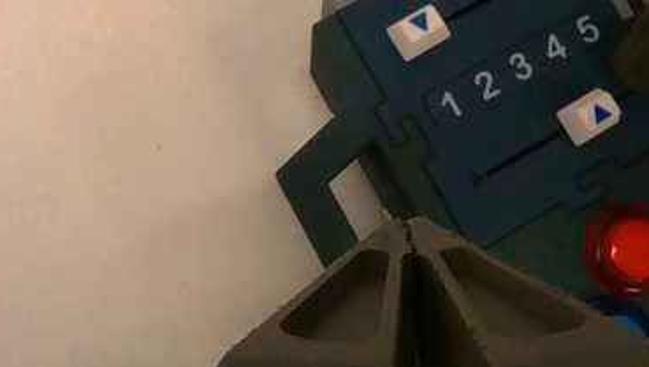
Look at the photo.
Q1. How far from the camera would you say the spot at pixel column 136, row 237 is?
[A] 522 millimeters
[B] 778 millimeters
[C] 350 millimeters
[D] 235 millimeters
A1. C

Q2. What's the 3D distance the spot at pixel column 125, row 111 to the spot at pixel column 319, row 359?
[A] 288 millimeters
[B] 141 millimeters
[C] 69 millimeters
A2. A

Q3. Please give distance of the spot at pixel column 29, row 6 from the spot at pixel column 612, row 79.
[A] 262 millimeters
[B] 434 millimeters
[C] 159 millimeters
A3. A

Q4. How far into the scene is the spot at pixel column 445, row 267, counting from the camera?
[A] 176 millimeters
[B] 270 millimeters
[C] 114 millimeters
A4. C

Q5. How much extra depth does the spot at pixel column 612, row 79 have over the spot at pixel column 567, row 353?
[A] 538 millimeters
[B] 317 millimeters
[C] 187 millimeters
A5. C

